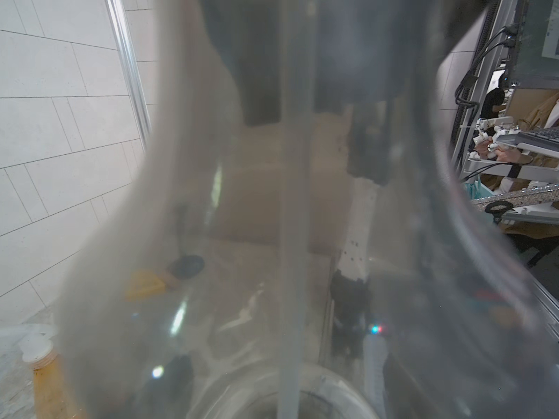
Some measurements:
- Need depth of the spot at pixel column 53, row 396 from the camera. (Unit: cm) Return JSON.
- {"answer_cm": 34.3}
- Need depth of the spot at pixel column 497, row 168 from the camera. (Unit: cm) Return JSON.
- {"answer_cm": 59.1}
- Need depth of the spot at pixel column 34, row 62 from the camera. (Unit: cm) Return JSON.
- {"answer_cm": 58.0}
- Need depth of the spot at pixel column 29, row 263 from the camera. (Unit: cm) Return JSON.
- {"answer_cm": 60.0}
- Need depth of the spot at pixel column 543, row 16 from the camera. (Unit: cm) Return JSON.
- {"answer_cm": 42.4}
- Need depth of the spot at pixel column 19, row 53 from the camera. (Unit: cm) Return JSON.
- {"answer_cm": 55.4}
